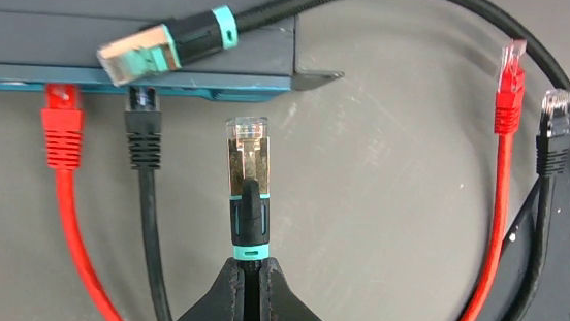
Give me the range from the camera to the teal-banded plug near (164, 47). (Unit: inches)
5.0
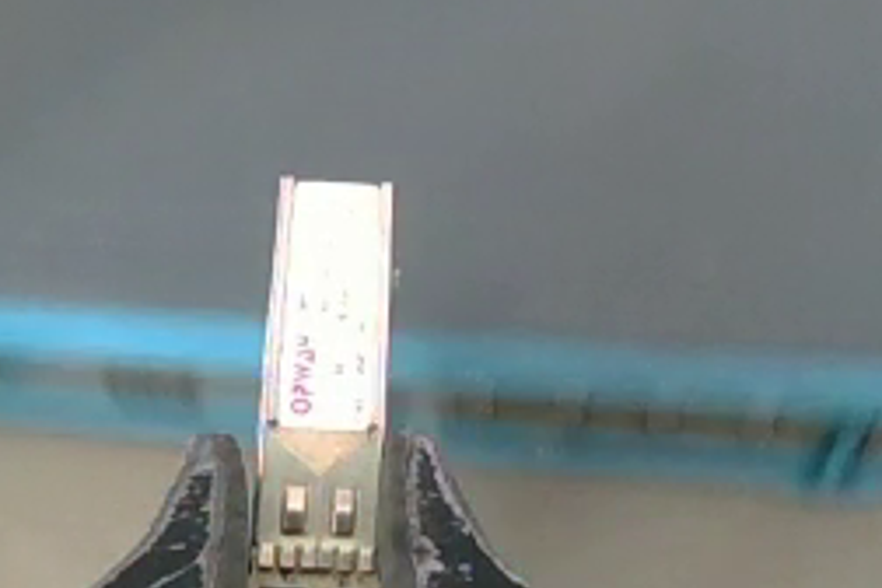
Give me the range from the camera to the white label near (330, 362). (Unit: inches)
5.8
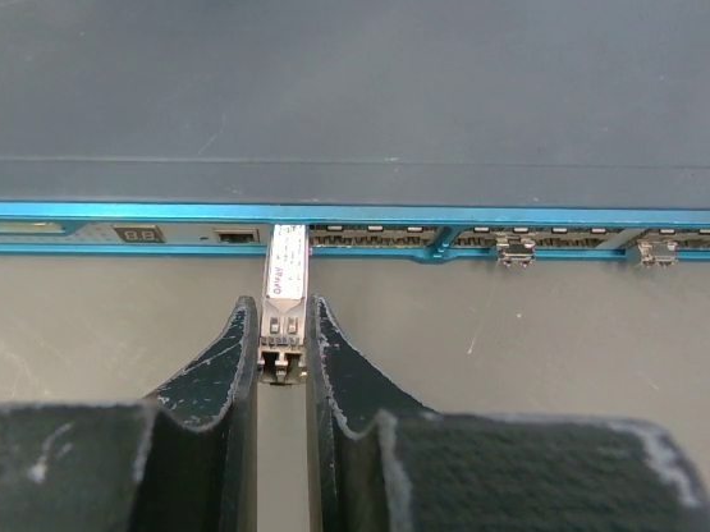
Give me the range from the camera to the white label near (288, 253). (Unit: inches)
5.9
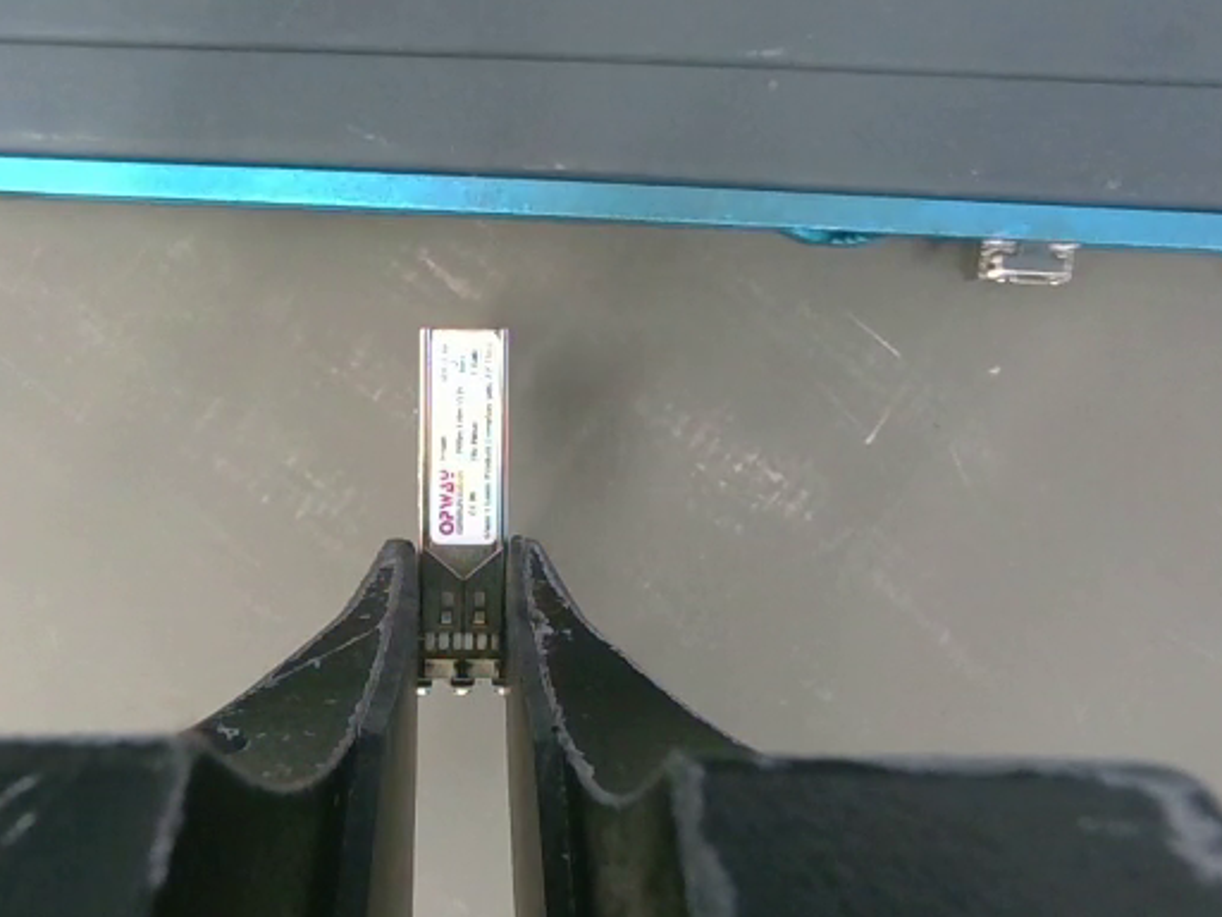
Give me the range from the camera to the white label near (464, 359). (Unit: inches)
5.6
